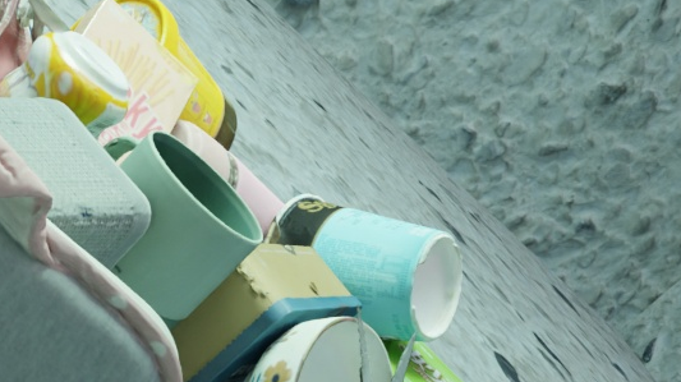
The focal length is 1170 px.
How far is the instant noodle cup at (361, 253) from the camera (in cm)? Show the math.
Opposite edges: (265, 240), (460, 293)
Real size ≈ 14.7 cm
Size in the image = √((460 − 265)² + (293 − 240)²) = 202 px
Depth = focal length × real size ÷ size in the image = 1170 × 14.7 ÷ 202 = 85.1 cm
